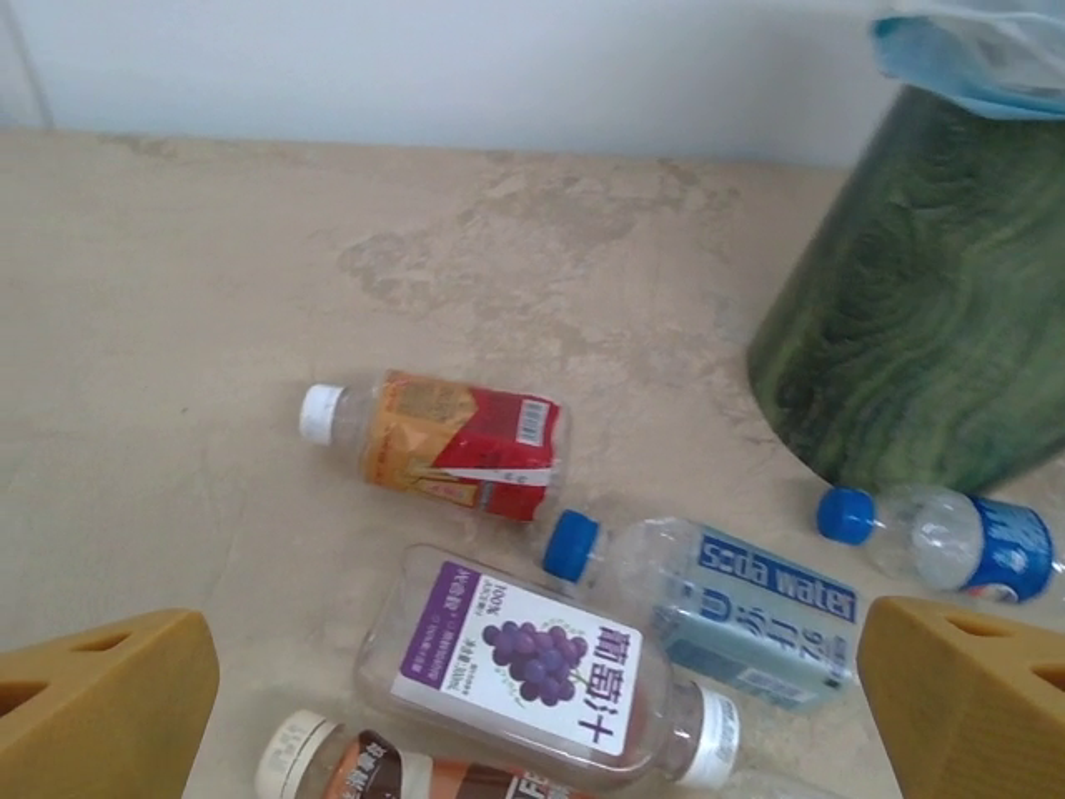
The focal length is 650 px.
### Can you tell whether the red-print bottle at (x=463, y=445) is broader than 0.076 meters? Write 1 for yes and 0 for no.
0

### From this vantage point, how far off is the red-print bottle at (x=463, y=445)? Round it. Answer in a sentence.
The camera is separated from the red-print bottle at (x=463, y=445) by 0.31 meters.

### What's the end-to-end length of the red-print bottle at (x=463, y=445)? Round it. Answer in a sentence.
The actual length of the red-print bottle at (x=463, y=445) is close to 0.13 meters.

